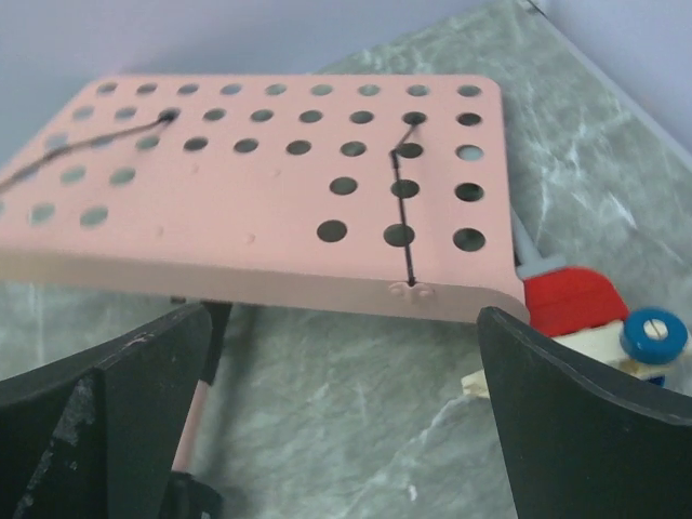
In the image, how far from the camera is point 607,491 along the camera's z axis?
2.81 inches

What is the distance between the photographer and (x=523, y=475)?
108 millimetres

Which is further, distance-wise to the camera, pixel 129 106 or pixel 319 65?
pixel 319 65

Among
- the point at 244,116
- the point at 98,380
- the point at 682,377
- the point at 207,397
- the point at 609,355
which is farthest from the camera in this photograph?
the point at 244,116

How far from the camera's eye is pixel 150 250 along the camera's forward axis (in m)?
0.29

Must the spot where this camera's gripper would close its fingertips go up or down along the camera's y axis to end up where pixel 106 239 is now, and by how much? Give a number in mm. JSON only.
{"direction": "up", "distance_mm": 31}

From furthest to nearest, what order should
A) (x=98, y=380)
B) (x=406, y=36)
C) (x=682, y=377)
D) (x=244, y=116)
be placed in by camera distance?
1. (x=406, y=36)
2. (x=244, y=116)
3. (x=682, y=377)
4. (x=98, y=380)

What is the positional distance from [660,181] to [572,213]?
67 millimetres

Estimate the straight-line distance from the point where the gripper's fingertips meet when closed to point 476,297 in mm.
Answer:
105

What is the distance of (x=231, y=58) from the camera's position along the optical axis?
1.599 feet

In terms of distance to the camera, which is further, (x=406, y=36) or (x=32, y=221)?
(x=406, y=36)

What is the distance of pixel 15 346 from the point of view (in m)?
0.41

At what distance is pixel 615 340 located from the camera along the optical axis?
0.778ft

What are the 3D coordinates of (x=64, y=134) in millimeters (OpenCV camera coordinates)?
(-243, -108, 408)

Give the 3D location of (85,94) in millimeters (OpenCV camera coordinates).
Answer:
(-250, -159, 454)

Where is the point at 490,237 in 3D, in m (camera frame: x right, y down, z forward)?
(0.089, -0.014, 0.285)

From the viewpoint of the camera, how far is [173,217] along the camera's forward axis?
0.32m

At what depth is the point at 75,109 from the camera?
43.6 centimetres

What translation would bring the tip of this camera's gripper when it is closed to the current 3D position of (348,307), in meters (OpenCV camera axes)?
(0.003, 0.008, 0.104)

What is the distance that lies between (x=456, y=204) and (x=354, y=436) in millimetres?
161

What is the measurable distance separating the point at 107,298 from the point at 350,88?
11.02 inches

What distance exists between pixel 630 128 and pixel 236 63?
378mm

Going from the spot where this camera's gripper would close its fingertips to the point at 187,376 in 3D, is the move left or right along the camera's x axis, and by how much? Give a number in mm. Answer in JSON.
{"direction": "left", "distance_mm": 43}

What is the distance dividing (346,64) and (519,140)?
0.21 metres

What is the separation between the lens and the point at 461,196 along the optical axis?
1.050 ft

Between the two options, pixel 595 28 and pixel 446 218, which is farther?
pixel 595 28

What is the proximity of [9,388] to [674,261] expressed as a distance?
34.5 centimetres
